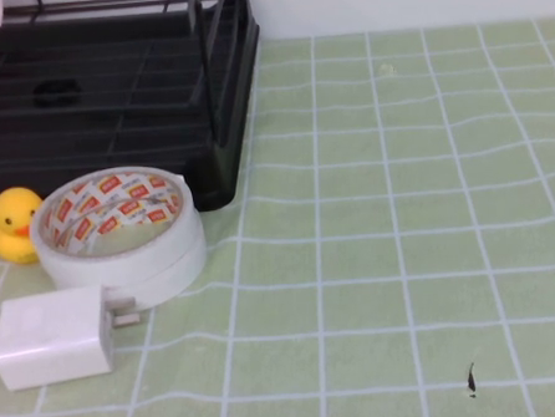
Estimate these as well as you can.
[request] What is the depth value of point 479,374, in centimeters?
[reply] 36.8 cm
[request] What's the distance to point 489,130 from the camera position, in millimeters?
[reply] 528 mm
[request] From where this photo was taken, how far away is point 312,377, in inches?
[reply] 14.8 in
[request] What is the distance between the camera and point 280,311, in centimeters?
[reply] 41.1 cm
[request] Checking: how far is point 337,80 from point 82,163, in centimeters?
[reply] 21.0 cm
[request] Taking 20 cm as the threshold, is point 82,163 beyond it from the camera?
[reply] Yes
